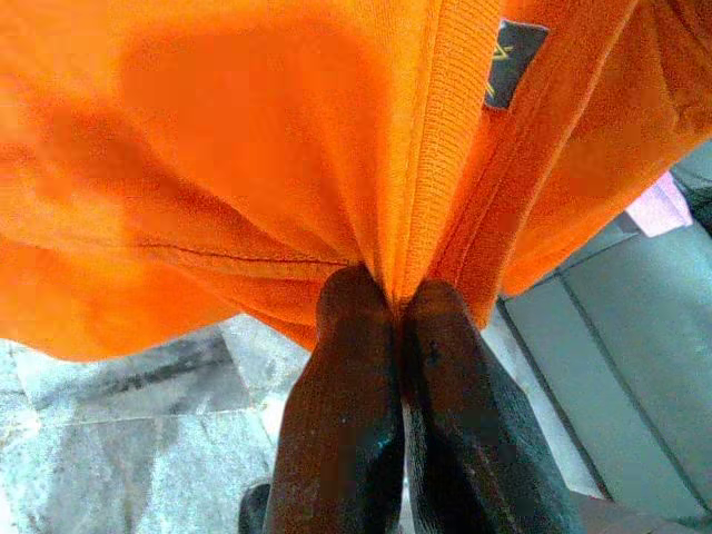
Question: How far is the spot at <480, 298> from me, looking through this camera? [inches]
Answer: 3.8

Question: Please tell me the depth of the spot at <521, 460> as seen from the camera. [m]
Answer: 0.057

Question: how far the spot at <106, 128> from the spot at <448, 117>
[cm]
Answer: 7.6

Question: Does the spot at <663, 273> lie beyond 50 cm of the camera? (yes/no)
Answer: yes

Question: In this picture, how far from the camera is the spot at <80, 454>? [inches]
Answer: 22.6

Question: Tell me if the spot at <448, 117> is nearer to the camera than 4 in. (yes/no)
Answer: yes

